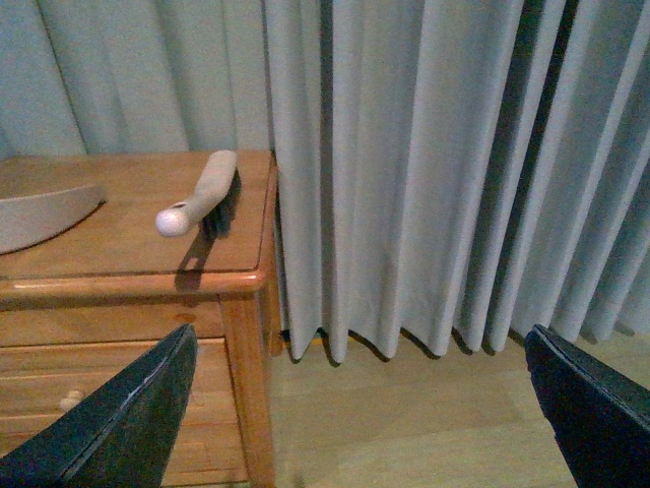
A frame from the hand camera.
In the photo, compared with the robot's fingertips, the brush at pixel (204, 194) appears higher.
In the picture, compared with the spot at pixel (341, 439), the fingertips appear higher.
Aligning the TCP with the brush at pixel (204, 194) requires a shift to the left.
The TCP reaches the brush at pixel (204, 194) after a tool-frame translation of 130 mm to the left, 86 mm down and 302 mm forward.
